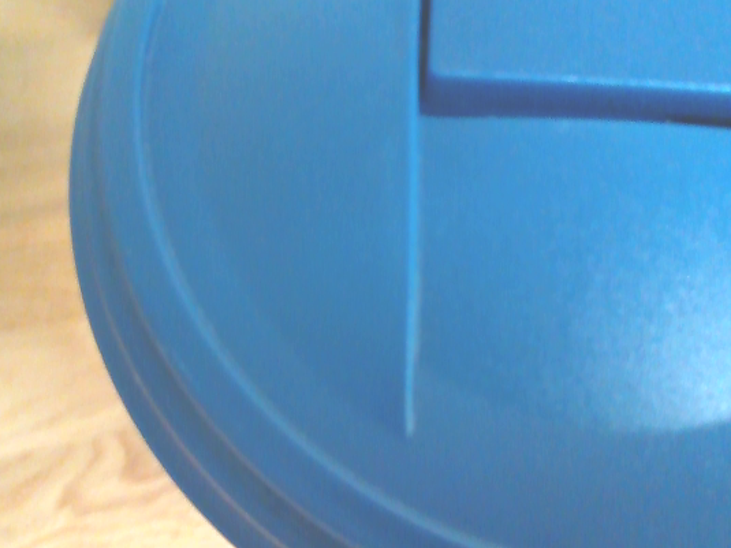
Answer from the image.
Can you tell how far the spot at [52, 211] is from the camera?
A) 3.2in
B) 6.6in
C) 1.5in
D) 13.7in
D)
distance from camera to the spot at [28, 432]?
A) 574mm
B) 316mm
B)
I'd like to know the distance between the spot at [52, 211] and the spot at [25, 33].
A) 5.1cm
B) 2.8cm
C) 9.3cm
C)
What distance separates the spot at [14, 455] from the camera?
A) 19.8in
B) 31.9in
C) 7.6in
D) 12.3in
D)
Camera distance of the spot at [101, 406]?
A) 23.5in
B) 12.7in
B)
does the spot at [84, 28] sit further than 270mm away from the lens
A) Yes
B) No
A)
